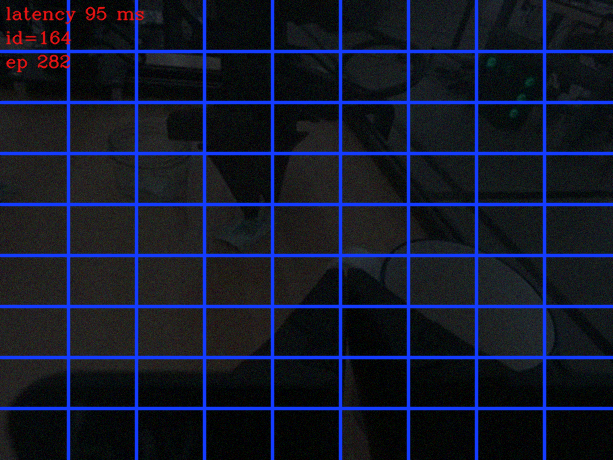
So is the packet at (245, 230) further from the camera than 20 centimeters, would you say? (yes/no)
Yes
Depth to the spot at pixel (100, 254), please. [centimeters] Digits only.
32.2
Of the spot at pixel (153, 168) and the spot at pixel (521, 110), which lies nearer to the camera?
spot at pixel (153, 168)
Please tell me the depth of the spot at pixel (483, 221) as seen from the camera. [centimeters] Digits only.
223.7
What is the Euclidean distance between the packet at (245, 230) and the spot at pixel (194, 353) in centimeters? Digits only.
13.2
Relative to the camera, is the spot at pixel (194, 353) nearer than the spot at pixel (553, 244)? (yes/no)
Yes
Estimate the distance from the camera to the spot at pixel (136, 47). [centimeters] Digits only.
57.8
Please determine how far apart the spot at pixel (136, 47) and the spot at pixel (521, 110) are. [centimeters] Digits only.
347.3
